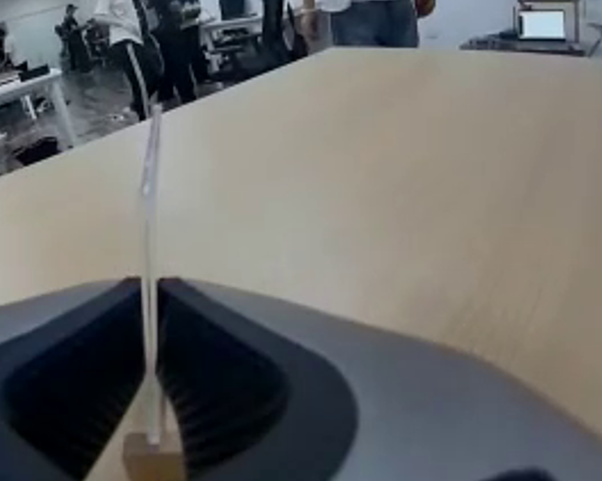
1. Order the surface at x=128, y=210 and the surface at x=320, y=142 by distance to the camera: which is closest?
the surface at x=128, y=210
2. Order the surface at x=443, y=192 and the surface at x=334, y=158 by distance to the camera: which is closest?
the surface at x=443, y=192
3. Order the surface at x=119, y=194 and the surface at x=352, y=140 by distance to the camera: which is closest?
the surface at x=119, y=194
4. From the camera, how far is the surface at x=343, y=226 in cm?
roughly 33.8 cm
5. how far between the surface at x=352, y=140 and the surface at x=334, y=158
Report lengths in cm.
roughly 5.3 cm
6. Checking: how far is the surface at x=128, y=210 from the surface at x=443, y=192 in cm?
roughly 33.5 cm
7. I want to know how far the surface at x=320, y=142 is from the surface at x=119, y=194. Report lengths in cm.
roughly 27.7 cm
